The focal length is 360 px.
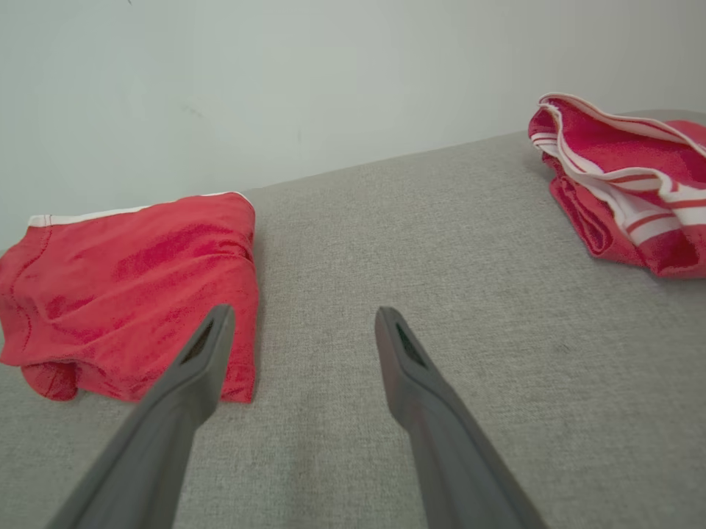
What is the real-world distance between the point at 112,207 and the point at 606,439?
2.494ft

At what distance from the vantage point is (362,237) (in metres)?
0.265

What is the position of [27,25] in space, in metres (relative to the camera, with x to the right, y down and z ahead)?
(-0.469, -0.350, 0.453)

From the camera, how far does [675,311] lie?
18.3 cm

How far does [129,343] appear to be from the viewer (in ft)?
0.584

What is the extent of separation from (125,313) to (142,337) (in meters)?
0.027

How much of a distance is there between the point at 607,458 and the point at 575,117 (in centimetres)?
22.6

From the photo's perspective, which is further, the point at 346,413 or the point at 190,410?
the point at 346,413

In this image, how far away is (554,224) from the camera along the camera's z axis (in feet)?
0.792

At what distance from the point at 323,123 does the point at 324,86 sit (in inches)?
2.03

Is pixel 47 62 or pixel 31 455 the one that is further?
pixel 47 62

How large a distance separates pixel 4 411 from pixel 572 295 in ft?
1.130

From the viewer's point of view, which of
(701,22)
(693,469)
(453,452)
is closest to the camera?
(453,452)

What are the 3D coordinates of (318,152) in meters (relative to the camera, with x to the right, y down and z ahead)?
(-0.055, -0.178, 0.575)

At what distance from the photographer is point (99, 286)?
0.679 feet

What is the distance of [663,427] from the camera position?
0.488 feet

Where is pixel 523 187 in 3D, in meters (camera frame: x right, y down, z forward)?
(0.122, -0.056, 0.279)

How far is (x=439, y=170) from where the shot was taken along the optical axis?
32.7 cm

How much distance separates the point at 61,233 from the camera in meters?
0.229

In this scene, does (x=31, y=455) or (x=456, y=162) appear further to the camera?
(x=456, y=162)

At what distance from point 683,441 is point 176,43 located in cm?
62.5

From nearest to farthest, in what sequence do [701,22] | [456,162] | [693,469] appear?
[693,469]
[456,162]
[701,22]

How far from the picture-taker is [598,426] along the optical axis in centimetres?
15.3
